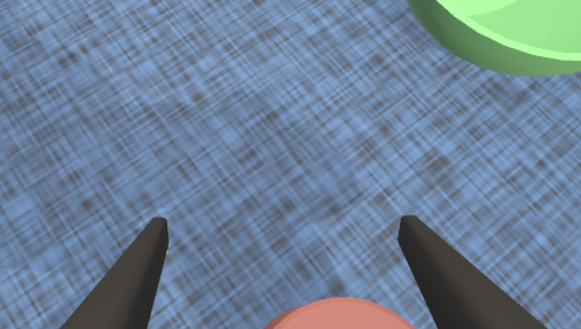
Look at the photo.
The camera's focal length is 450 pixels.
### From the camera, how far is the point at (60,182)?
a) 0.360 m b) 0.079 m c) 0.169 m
c

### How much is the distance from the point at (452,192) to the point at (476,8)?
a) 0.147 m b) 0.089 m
b

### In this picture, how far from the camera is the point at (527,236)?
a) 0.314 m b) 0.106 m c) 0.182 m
c

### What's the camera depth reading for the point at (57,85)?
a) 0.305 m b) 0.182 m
b

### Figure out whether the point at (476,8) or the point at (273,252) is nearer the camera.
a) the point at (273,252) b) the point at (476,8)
a

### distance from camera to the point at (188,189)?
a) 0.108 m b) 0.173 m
b

